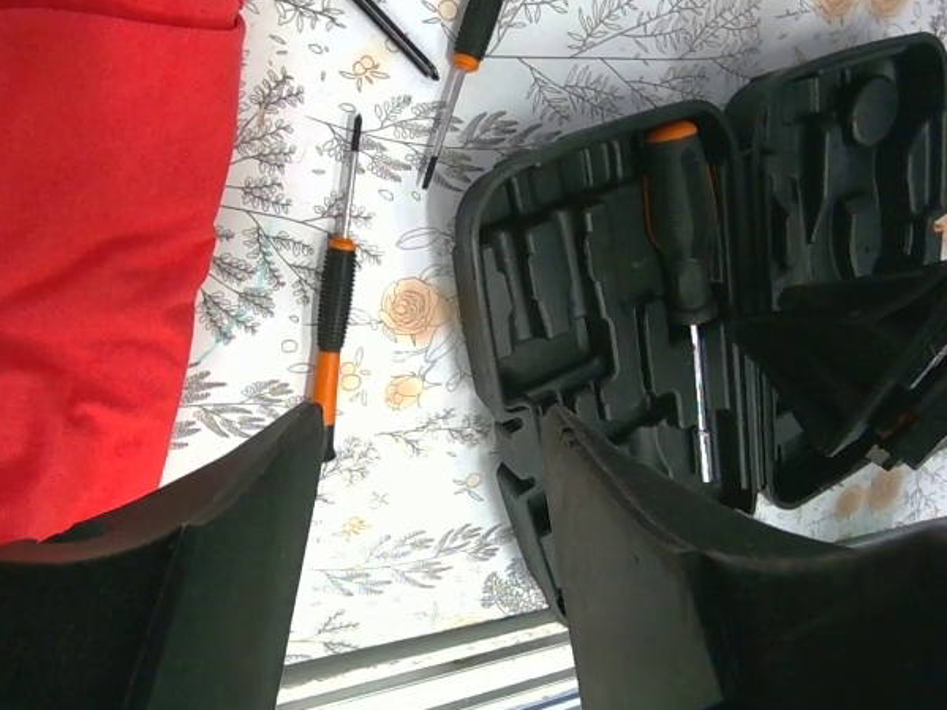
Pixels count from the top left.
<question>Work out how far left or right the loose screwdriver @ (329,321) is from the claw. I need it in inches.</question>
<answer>Left by 1.7 in.</answer>
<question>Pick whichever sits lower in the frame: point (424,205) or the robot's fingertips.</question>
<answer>The robot's fingertips.</answer>
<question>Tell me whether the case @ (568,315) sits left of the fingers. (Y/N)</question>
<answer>N.</answer>
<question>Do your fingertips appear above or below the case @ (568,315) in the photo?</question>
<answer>Below.</answer>
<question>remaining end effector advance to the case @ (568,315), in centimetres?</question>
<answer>10.7 cm.</answer>
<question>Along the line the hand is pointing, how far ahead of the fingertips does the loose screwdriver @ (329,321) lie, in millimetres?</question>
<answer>83 mm.</answer>
